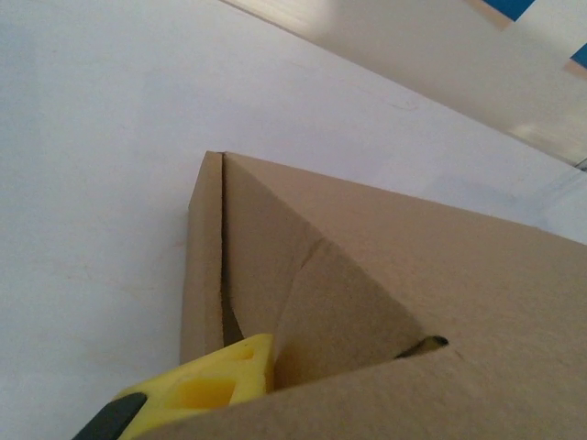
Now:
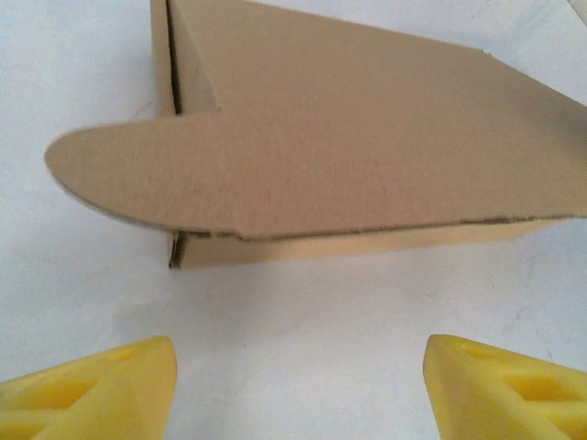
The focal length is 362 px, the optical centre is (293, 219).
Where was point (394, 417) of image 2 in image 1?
out of view
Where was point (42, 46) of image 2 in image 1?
[159, 141]
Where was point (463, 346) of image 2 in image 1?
on the gripper
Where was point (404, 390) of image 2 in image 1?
out of view
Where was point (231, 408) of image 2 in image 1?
out of view
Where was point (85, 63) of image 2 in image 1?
[192, 162]
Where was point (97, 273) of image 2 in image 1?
hidden
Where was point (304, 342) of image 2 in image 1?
out of view
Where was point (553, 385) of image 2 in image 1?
on the gripper
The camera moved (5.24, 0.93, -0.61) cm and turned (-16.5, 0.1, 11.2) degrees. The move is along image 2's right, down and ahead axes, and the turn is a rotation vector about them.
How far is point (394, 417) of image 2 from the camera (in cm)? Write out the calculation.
Match in image 1: out of view, so can't triangulate
Depth by eye ≈ 20.2 cm
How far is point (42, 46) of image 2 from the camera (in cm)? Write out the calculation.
Match in image 1: (159, 141)
Lens distortion: small
With the camera's turn undone = (159, 141) rotated by (16.5, -0.1, -11.2) degrees = (120, 54)
Shift in x = 120 - 42 = 78 px
Pixels from centre = 120 - 293 = -173 px
Depth = (focal length * move right - pixels from centre * move ahead) / shift = (362 * 5.24 - (-173) * (-0.61)) / 78 = (1896.88 - 105.53) / 78 = 1791.35 / 78 = 23.0 cm
